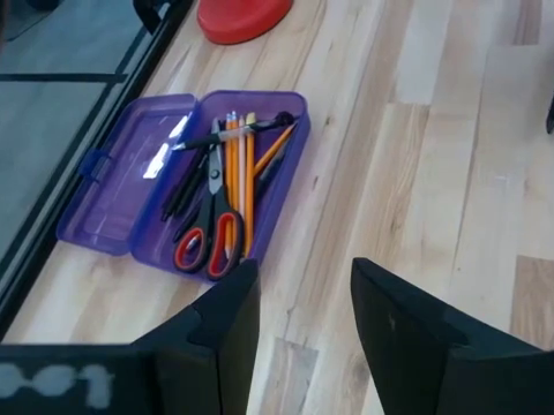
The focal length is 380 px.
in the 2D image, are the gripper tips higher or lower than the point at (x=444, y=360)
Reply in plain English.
In the 2D image, the gripper tips appear higher than the point at (x=444, y=360).
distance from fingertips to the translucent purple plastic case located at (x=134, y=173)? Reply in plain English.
Measured from the fingertips, the translucent purple plastic case located at (x=134, y=173) is 16.3 inches away.
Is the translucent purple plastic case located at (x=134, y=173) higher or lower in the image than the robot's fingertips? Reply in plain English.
In the image, the translucent purple plastic case located at (x=134, y=173) appears higher than the robot's fingertips.
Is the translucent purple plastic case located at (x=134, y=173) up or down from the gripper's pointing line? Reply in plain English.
For pointing at the translucent purple plastic case located at (x=134, y=173), the required vertical shift in the gripper's frame is down.
